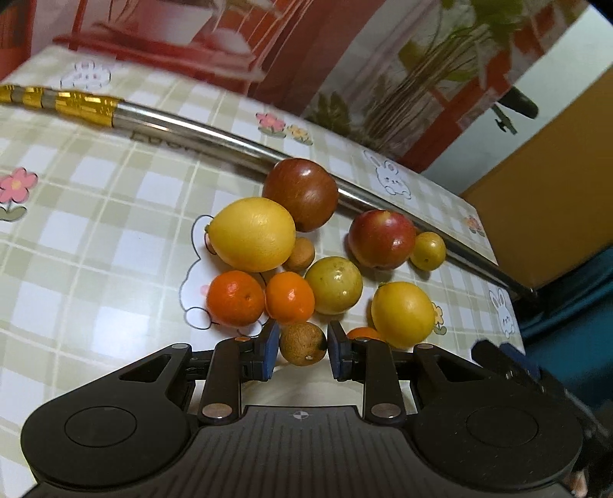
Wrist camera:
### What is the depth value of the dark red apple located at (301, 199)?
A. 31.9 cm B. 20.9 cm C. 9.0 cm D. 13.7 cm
B

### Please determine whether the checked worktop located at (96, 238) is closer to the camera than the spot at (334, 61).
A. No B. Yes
B

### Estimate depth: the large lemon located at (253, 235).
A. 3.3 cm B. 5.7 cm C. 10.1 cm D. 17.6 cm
D

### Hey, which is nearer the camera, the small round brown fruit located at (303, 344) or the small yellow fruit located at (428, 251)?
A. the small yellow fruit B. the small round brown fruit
B

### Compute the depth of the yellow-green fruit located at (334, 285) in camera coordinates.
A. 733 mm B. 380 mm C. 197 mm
C

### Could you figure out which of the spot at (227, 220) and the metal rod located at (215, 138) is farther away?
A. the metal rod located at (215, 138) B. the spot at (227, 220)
A

